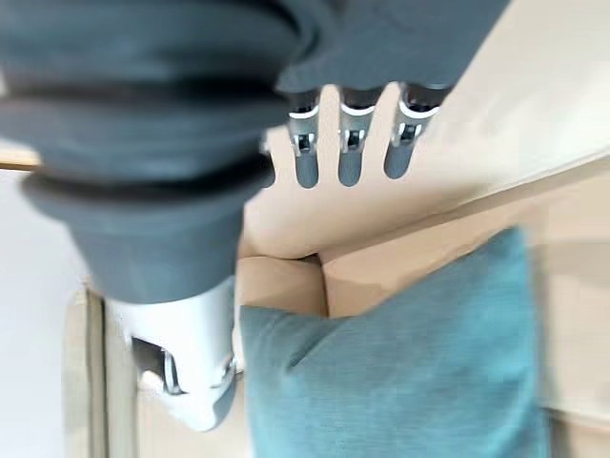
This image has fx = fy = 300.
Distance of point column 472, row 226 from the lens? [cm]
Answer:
30.7
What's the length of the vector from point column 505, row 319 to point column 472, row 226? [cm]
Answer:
11.9
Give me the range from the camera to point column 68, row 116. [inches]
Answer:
1.7
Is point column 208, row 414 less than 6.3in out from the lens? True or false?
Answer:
True.
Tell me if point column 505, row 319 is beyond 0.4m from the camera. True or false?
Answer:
False.
